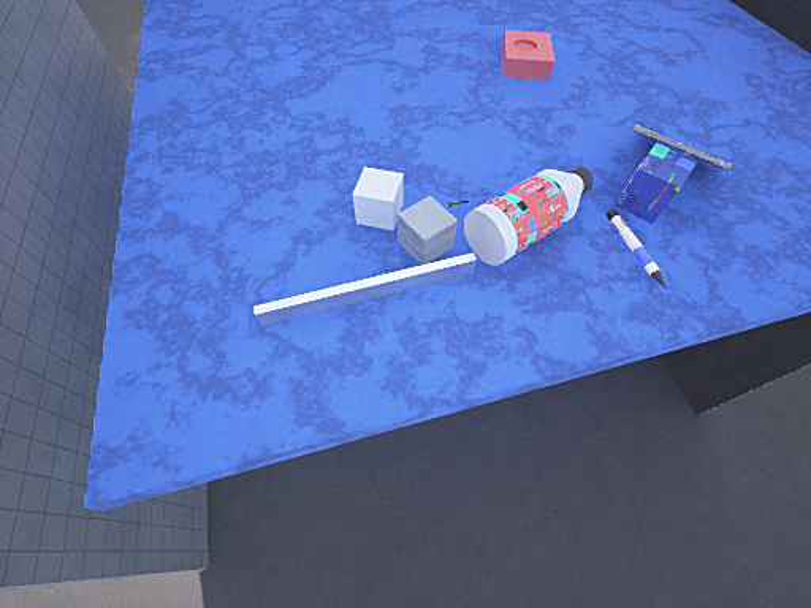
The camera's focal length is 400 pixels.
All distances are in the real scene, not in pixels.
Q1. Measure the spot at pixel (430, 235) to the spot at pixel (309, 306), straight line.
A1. roughly 13.4 cm

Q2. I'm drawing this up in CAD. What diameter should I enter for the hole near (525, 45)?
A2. roughly 3.5 cm

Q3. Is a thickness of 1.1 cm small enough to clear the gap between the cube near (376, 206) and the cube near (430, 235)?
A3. yep

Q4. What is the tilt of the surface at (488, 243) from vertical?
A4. roughly 0°

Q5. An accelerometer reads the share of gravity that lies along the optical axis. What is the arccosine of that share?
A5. roughly 32°

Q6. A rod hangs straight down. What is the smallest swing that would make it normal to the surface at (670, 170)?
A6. roughly 0°

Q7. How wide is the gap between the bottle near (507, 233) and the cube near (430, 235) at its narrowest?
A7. roughly 1.4 cm

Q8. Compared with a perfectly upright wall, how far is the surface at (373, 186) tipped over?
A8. roughly 90°

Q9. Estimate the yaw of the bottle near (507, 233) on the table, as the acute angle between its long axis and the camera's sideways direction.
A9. roughly 36°

